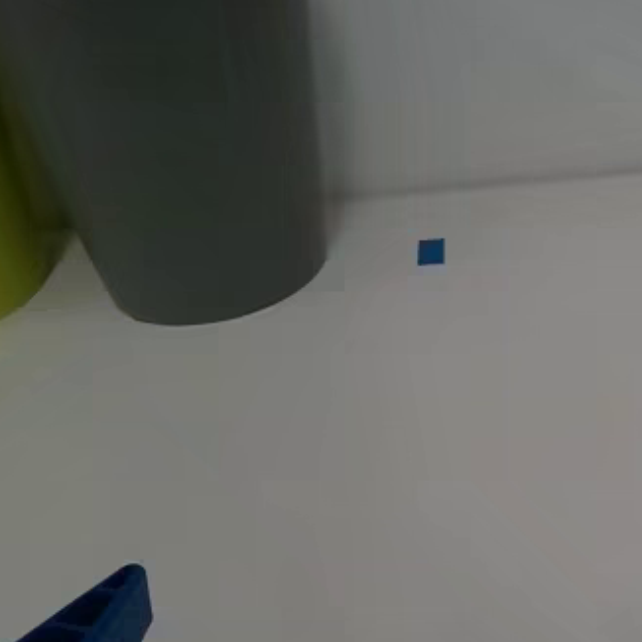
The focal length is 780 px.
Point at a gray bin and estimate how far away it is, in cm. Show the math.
Pixel: (172, 93)
Opposite edges: (26, 123), (311, 102)
Size in the image = sqrt((311 - 26)^2 + (123 - 102)^2) = 286 px
Real size ≈ 16.4 cm
Depth = focal length * real size / size in the image = 780 * 16.4 / 286 = 44.7 cm
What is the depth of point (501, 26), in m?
0.574
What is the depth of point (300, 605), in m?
0.315
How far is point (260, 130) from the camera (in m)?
0.449
